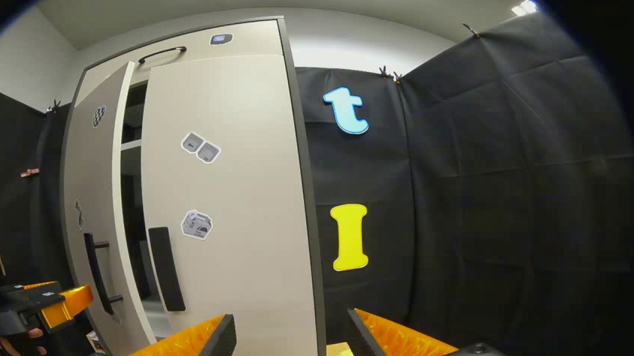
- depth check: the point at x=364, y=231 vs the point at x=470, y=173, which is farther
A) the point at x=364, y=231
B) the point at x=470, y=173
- A
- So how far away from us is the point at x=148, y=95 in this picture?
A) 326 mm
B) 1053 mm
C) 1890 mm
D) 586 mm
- A
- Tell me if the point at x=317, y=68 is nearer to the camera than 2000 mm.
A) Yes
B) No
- A
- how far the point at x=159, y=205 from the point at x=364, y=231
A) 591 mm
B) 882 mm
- B
